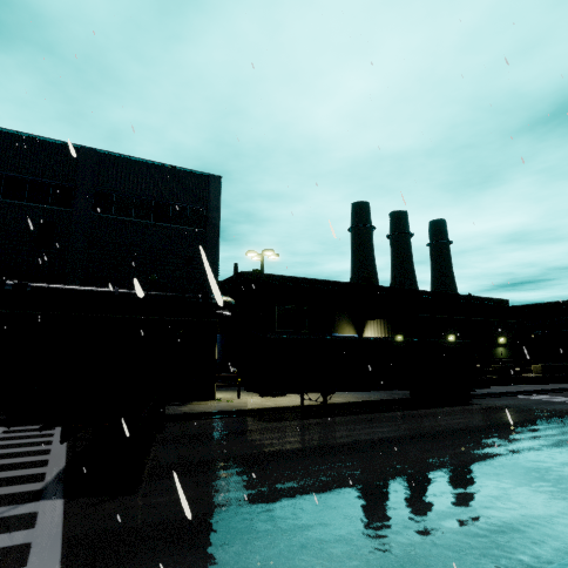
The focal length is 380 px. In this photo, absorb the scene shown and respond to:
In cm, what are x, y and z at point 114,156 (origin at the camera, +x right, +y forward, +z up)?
(-1065, 2252, 797)

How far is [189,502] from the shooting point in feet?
26.5

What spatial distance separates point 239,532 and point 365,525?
7.74 feet

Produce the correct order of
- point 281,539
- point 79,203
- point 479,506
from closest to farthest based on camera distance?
point 281,539 → point 479,506 → point 79,203

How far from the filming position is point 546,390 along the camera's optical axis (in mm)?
33057

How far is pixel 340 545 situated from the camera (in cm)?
653

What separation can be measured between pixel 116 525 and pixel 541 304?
71.0 meters

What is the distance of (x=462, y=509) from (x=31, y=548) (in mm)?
8098

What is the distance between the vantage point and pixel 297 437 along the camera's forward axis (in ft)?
48.1

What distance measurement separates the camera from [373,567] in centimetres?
589

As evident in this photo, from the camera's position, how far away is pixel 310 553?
20.4 ft

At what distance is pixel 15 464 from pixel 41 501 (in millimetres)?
3602

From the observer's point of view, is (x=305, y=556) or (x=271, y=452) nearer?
(x=305, y=556)

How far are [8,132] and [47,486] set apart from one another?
1984 cm

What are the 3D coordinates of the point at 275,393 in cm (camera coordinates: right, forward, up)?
(-50, 1795, -515)

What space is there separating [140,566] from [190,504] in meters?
2.41

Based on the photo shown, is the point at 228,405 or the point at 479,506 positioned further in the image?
the point at 228,405

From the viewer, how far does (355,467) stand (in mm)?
10902

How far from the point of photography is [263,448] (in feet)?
41.9

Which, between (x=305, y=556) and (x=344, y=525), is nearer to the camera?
(x=305, y=556)

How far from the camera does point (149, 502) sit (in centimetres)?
803

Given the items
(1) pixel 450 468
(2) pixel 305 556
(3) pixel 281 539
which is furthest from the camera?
(1) pixel 450 468

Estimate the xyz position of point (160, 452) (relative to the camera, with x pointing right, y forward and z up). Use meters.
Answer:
(-4.05, 12.06, -5.41)
